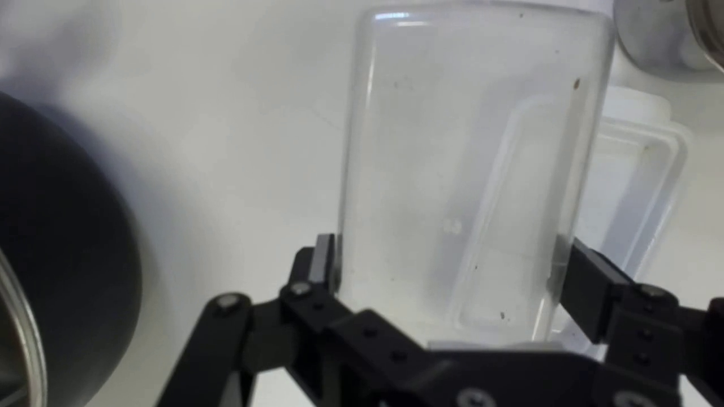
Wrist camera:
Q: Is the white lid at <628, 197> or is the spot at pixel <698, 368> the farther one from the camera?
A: the white lid at <628, 197>
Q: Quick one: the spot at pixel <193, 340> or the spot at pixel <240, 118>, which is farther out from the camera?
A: the spot at pixel <240, 118>
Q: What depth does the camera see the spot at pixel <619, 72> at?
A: about 23.2 centimetres
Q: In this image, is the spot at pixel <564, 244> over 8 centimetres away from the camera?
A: yes
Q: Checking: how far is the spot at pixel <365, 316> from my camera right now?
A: about 9.9 centimetres
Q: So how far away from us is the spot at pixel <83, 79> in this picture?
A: about 26.0 centimetres
